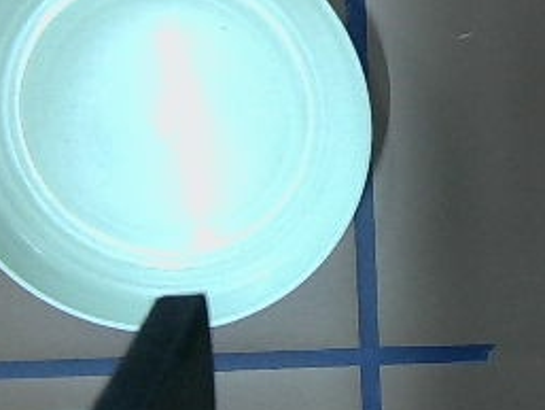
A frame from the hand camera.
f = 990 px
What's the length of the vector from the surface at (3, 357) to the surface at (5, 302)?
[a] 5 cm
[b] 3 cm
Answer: b
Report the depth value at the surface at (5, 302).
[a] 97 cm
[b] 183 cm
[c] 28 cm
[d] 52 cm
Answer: d
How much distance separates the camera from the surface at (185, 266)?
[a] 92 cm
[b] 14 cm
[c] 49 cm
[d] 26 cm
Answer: c
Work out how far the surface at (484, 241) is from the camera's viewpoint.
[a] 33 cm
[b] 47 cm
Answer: b
